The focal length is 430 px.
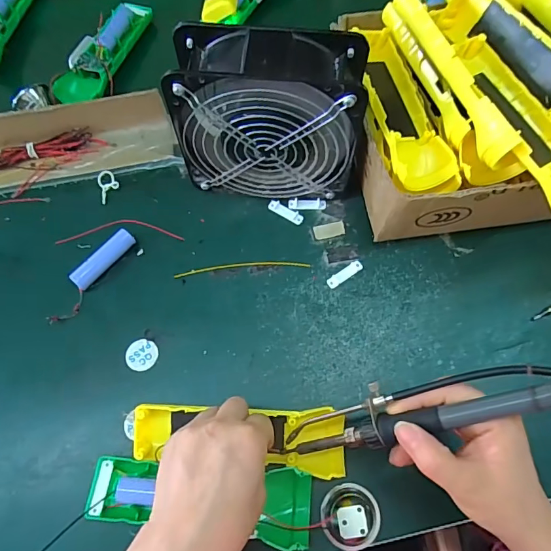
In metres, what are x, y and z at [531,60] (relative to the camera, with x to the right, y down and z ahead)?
(0.200, -0.169, 0.338)

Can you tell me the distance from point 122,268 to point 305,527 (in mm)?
271

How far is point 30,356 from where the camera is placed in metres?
0.378

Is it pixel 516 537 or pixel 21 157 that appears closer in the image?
pixel 516 537

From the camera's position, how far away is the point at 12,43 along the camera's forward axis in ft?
1.846

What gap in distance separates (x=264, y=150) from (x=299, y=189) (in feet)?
0.201

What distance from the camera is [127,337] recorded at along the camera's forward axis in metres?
0.384

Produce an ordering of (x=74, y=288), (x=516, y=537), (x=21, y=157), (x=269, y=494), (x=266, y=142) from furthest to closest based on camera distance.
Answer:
(x=21, y=157) → (x=74, y=288) → (x=266, y=142) → (x=269, y=494) → (x=516, y=537)

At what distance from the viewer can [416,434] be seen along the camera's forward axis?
10.23 inches

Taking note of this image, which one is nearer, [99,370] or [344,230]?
[99,370]

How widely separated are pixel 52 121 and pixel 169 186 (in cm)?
13.4

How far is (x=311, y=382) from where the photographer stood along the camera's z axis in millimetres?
367

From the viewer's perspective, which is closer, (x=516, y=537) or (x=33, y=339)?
(x=516, y=537)

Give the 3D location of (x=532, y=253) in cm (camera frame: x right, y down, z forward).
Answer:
(24.7, -2.1, 41.4)

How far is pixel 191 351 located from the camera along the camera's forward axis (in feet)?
1.244

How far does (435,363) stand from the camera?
0.374 m

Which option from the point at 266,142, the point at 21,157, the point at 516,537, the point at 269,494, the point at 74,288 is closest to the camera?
the point at 516,537

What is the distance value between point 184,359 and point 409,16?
0.340m

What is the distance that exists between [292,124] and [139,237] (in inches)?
7.39

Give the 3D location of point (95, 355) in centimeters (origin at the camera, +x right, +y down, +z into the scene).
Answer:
(-15.8, 7.0, 37.9)

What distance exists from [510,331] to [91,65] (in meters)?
0.522

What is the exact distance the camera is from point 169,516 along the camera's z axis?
0.813 feet

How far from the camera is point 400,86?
1.275 ft
